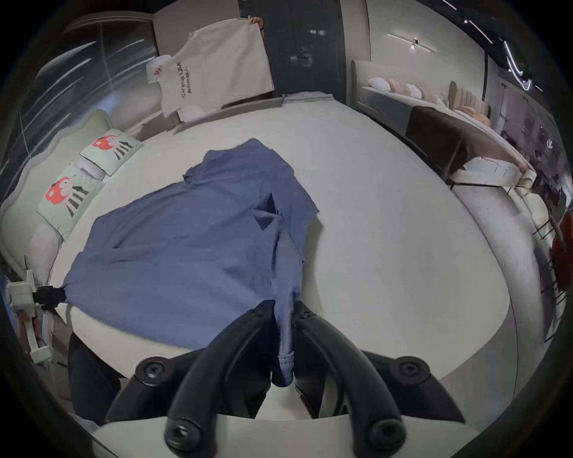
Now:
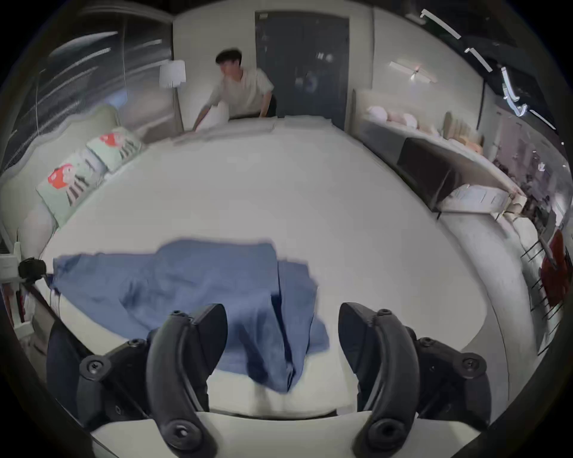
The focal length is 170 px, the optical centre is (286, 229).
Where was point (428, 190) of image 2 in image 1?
[440, 161]
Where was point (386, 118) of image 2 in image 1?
[389, 89]
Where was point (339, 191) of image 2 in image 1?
[350, 168]
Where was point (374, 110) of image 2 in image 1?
[376, 81]
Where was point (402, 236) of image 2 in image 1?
[425, 219]
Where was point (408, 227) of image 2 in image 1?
[430, 208]
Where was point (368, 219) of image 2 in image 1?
[385, 200]
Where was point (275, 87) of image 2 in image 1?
[269, 66]
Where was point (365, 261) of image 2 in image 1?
[387, 252]
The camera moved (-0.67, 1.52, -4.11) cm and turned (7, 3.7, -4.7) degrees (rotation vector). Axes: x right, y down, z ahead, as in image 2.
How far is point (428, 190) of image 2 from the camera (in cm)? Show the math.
Same point in image 1: (440, 161)
Lens distortion: too large to triangulate
Depth by eye ≈ 103.8 cm
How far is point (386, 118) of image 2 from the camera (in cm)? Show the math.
Same point in image 1: (389, 89)
Lens distortion: too large to triangulate
Depth by eye ≈ 185.1 cm
